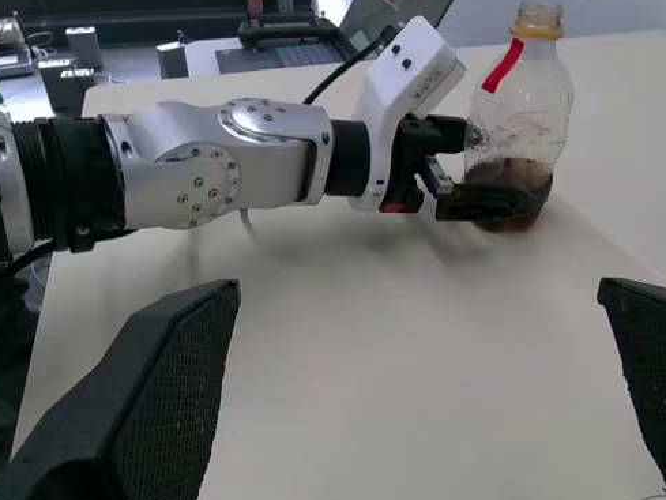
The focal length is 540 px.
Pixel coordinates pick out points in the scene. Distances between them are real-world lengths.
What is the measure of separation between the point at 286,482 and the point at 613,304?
0.629ft

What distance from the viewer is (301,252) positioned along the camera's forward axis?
0.371 m

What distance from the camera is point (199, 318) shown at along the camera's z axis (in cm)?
8.4

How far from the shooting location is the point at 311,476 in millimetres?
247

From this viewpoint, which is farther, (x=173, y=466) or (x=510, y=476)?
(x=510, y=476)

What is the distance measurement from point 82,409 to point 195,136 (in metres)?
0.234

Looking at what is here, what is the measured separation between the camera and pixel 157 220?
298 mm

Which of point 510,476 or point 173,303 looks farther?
point 510,476

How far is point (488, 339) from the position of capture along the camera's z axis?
1.022ft

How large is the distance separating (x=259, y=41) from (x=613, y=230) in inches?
29.68

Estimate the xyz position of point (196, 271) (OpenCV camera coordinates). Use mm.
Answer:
(-87, 14, 351)

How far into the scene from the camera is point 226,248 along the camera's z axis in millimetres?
371

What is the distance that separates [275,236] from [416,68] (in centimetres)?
15.2

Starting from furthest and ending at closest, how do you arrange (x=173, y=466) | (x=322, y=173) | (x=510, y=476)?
(x=322, y=173) > (x=510, y=476) > (x=173, y=466)

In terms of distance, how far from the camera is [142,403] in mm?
64

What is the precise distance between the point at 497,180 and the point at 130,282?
0.250m

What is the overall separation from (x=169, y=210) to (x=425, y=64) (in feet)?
0.539

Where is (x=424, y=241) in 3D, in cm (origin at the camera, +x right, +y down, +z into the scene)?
(6.6, -0.6, 38.1)

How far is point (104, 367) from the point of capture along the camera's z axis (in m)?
0.069

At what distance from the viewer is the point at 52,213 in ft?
0.882

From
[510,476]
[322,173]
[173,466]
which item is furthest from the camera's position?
[322,173]

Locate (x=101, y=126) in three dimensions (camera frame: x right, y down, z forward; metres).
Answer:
(-0.119, -0.064, 0.282)
